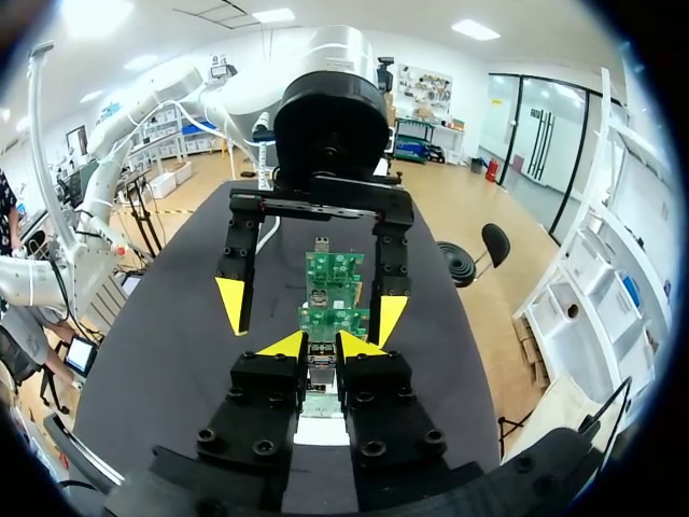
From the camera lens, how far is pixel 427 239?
1.720ft

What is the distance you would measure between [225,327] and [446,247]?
3.785ft

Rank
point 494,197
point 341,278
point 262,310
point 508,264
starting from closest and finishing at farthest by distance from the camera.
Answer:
point 341,278 < point 262,310 < point 508,264 < point 494,197

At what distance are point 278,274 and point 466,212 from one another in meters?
2.538

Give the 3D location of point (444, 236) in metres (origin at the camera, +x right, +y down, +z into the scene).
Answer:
(1.019, -0.143, 1.890)

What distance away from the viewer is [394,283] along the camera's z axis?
0.142 metres

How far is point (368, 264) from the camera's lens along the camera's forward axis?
0.454 meters

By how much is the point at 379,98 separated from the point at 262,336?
332 mm

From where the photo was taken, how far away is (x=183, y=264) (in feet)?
1.406

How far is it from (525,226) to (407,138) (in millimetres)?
2466

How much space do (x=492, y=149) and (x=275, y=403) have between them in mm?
5102

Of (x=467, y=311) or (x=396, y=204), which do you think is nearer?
(x=396, y=204)

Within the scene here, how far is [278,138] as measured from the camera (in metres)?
0.117

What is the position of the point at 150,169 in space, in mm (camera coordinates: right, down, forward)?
(-1251, -570, 1123)

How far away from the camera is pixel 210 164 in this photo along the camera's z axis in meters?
3.338

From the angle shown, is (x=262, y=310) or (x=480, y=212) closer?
(x=262, y=310)

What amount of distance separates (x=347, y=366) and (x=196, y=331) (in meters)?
0.335

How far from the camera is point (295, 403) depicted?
6.6 centimetres

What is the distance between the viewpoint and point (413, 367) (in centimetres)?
28.2

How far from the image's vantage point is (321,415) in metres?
0.197

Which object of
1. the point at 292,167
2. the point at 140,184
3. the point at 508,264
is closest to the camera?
the point at 292,167

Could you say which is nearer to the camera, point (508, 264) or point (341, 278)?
point (341, 278)

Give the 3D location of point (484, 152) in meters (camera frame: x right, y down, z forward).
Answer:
(3.190, -2.078, 3.618)
